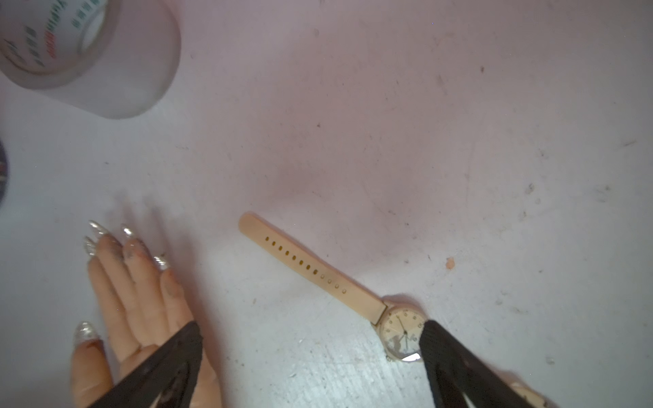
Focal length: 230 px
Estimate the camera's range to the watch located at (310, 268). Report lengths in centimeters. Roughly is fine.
That's 16 centimeters.
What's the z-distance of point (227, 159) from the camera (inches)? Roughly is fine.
It's roughly 6 inches from the lens.
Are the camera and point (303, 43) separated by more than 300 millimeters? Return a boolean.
false
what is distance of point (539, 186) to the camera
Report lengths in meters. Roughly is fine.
0.14 meters from the camera.
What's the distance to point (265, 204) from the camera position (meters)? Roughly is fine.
0.16 meters.
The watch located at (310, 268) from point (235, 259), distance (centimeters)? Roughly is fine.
Around 5 centimeters, point to point.
